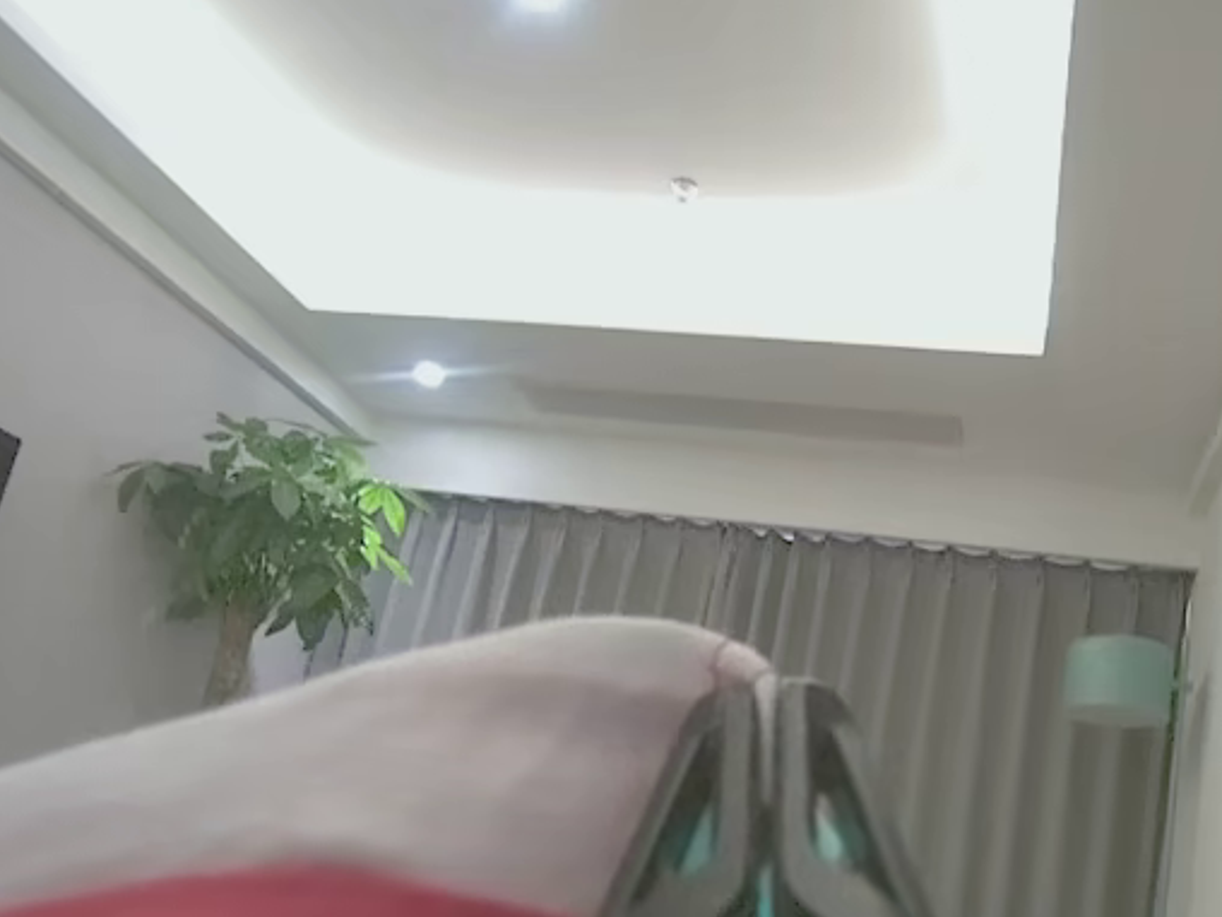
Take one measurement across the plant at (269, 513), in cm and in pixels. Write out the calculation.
True size ≈ 73.0 cm
Opposite edges: (221, 417), (327, 630)
Size in pixels = √((327 - 221)² + (630 - 417)²) = 238 px
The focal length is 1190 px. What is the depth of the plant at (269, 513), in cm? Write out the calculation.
Distance = focal length × true size / size in pixels = 1190 × 73.0 / 238 = 365.0 cm
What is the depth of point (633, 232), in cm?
313.2
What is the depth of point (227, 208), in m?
3.34
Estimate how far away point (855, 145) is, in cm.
268.3
